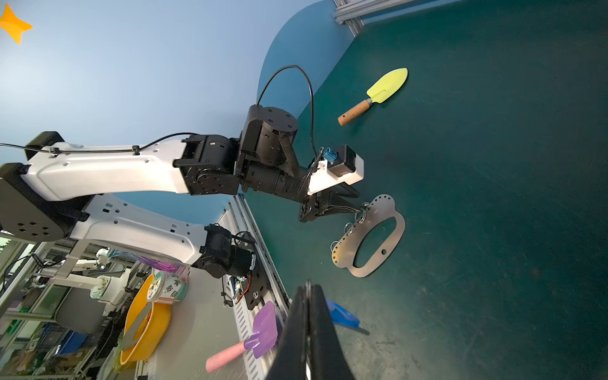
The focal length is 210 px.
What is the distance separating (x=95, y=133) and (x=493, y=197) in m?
0.857

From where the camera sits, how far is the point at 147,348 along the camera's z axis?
2.075ft

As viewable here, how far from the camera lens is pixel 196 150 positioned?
11.57 inches

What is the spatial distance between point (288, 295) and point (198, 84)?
587mm

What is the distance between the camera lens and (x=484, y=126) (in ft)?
1.083

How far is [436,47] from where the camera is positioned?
1.554ft

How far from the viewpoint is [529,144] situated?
0.925 ft

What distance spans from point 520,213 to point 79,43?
0.881 metres

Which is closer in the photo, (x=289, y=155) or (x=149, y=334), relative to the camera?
(x=289, y=155)

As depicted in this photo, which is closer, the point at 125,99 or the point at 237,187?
the point at 237,187

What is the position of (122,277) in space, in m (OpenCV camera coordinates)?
(-0.943, 0.503, 1.092)

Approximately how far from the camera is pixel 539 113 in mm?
290

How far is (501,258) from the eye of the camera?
249 millimetres

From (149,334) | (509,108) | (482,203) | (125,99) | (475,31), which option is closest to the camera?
(482,203)

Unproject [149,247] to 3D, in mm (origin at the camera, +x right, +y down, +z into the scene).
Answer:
(-274, 122, 373)

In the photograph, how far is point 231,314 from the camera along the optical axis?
0.504 meters

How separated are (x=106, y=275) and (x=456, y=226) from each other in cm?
149.4

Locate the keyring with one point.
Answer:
(348,227)
